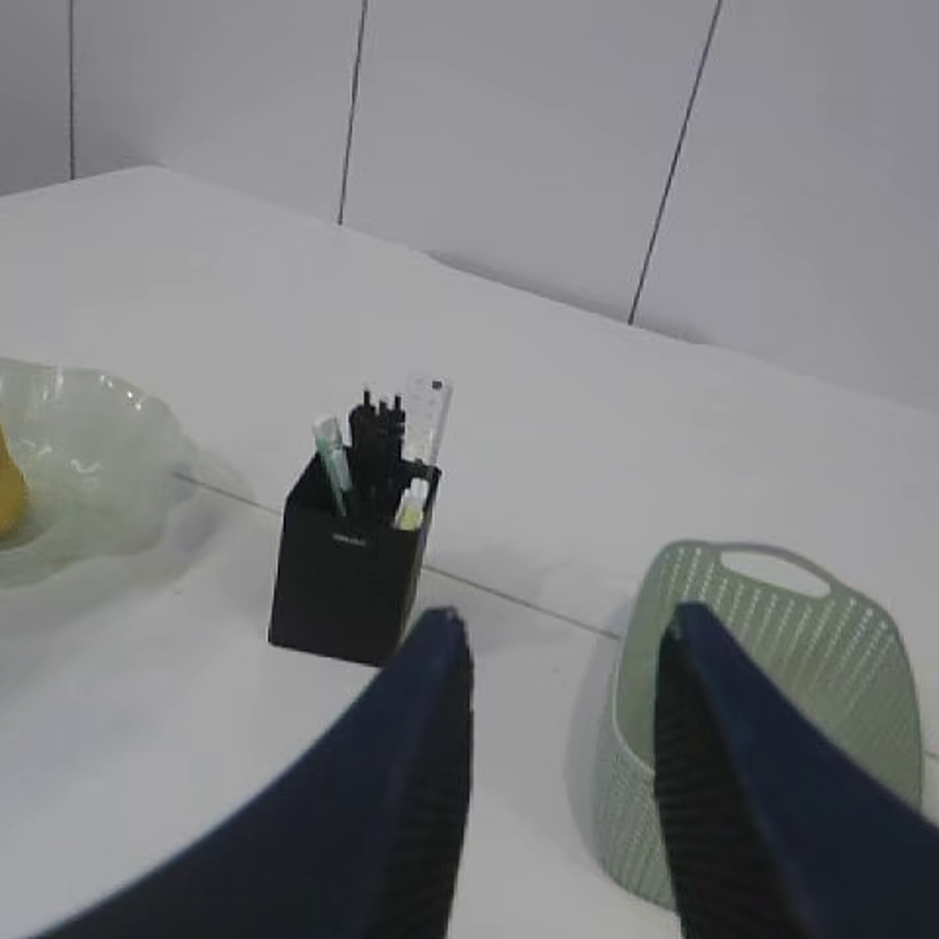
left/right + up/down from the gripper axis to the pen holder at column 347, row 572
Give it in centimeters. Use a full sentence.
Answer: The in-plane displacement from the gripper axis to the pen holder at column 347, row 572 amounts to 11 centimeters left and 22 centimeters down.
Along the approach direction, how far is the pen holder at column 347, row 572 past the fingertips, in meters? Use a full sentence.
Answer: Counting only the direction the gripper points, the pen holder at column 347, row 572 is ahead of the jaw tips by 0.36 meters.
